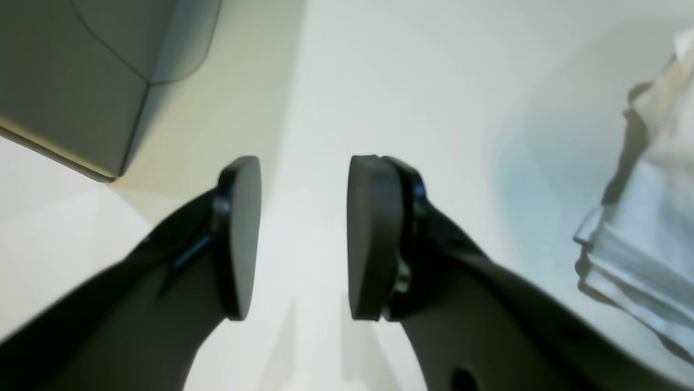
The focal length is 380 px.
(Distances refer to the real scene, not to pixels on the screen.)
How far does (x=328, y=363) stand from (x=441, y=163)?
0.140 m

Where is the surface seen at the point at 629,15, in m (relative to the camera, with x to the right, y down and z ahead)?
(0.173, -0.111, 0.247)

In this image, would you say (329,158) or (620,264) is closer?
(620,264)

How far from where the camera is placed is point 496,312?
6.7 centimetres

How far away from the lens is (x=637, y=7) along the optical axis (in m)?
0.248

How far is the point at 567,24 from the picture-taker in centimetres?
25.8

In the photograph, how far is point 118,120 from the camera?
0.336m

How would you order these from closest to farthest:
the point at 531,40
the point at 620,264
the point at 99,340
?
the point at 99,340 < the point at 620,264 < the point at 531,40

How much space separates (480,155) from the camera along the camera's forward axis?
24.1cm

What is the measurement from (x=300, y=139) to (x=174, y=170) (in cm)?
11.9

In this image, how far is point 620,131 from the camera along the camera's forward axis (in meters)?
0.222

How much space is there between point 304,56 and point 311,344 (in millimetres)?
229

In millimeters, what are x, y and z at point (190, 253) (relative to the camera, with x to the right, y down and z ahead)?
(-34, 12, 79)

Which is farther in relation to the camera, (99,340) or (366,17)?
(366,17)

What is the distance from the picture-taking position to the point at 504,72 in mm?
258

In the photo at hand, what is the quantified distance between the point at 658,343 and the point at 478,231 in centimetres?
9.2

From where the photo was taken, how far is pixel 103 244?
0.312 m

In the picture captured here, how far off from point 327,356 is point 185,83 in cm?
28.5

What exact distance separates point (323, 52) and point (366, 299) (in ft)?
0.873

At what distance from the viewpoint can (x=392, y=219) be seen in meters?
0.088

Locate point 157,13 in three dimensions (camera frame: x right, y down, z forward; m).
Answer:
(-0.196, -0.188, 0.382)

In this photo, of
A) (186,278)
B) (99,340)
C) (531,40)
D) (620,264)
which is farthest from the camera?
(531,40)

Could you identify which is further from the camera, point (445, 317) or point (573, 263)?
point (573, 263)
